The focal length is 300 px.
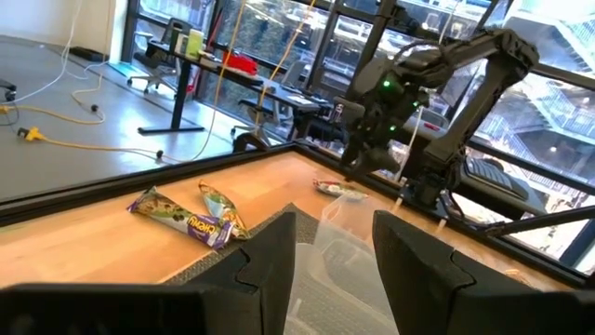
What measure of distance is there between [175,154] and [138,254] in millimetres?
2561

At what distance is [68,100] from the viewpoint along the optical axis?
2949 mm

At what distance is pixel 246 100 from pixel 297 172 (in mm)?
3040

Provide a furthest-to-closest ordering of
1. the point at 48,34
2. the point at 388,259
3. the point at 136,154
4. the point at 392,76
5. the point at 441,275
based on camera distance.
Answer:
the point at 48,34 > the point at 136,154 > the point at 392,76 > the point at 388,259 > the point at 441,275

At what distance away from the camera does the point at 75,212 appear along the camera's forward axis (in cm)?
33.9

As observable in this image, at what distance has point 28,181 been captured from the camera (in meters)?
1.694

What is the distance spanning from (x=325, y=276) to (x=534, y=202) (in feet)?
3.027

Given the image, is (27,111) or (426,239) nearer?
(426,239)

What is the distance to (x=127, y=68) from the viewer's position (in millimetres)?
4471

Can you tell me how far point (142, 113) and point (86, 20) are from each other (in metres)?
2.032

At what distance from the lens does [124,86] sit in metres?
4.013

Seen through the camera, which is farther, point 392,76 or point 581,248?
point 581,248

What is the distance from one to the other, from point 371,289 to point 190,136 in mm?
3163

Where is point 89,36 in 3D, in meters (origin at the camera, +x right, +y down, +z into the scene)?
(-2.974, -1.893, 4.204)

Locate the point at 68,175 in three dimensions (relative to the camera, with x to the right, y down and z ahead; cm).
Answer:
(-145.5, 2.8, 186.8)

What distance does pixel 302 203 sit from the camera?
564 millimetres

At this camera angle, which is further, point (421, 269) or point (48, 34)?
point (48, 34)

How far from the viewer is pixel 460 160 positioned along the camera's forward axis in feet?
2.239

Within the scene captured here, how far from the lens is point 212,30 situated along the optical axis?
3.854 metres

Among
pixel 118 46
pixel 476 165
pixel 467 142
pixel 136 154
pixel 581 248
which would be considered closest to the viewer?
pixel 467 142

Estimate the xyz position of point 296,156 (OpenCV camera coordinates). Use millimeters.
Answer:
(-11, -38, 807)

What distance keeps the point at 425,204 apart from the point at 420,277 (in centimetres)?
71.3

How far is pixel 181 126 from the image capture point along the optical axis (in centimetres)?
334.8
